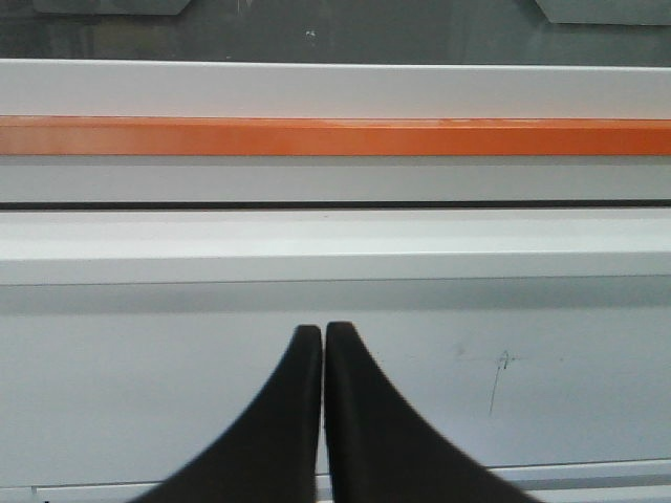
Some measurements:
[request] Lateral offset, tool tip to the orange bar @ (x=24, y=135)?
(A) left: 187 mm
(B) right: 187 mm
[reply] (A) left: 187 mm
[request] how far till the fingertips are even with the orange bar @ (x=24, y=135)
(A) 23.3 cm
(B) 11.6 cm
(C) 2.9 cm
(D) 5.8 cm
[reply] (A) 23.3 cm
